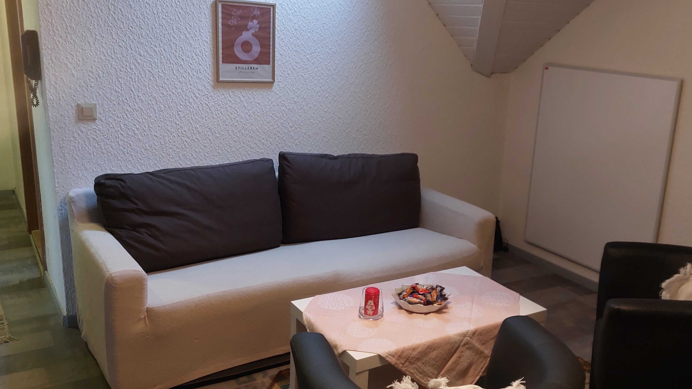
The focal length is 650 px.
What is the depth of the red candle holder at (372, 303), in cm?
253.2
